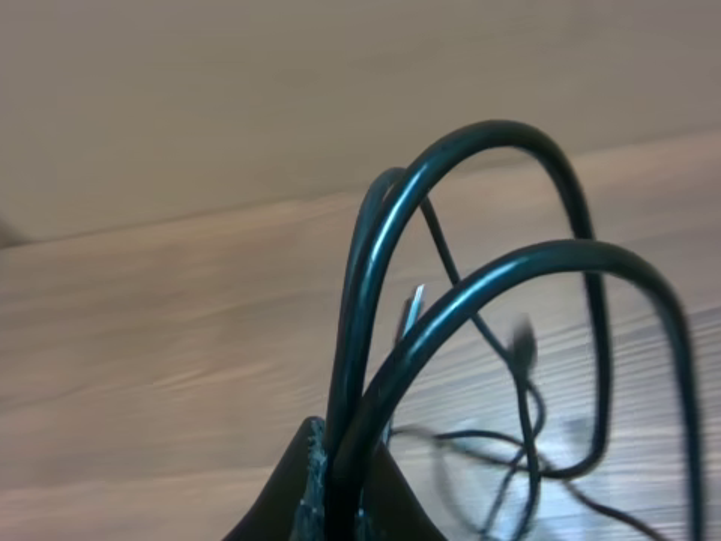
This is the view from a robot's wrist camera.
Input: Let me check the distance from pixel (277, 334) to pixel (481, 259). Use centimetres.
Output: Roughly 27.5 centimetres.
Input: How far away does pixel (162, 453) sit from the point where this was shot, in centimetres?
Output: Roughly 55.2 centimetres.
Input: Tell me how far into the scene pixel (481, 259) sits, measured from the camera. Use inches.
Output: Roughly 24.6 inches.
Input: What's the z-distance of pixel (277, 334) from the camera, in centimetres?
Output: Roughly 61.1 centimetres.
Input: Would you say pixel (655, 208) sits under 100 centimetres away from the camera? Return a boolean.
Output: True
